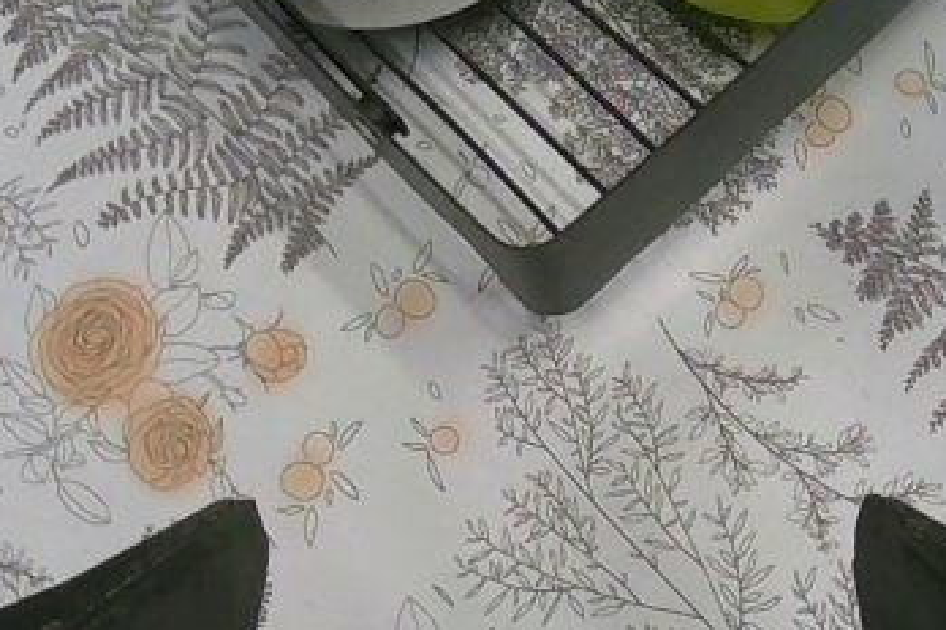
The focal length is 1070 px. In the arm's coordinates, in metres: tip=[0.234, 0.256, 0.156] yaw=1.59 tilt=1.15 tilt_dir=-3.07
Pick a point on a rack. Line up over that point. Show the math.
Rack: at (569, 118)
Going straight down, the gripper lands at: (627, 603)
Offset right in the picture ≈ -0.014 m
Offset up in the picture ≈ 0.141 m
Picture right, in the arm's axes = (cos(yaw), sin(yaw)) = (cos(1.59), sin(1.59)) = (-0.019, 1.000)
Picture up, in the arm's axes = (-sin(yaw), cos(yaw)) = (-1.000, -0.019)
Move = offset right × picture right + offset up × picture up = -0.014 × (-0.019, 1.000) + 0.141 × (-1.000, -0.019) = (-0.141, -0.017) m
Goal = tip + move = (0.234, 0.256) + (-0.141, -0.017) = (0.093, 0.239) m
Length of the move = √((-0.141)² + (-0.017)²) = 0.142 m
Lined up already (within 0.02 m)? 0.142 ≥ 0.02, so no
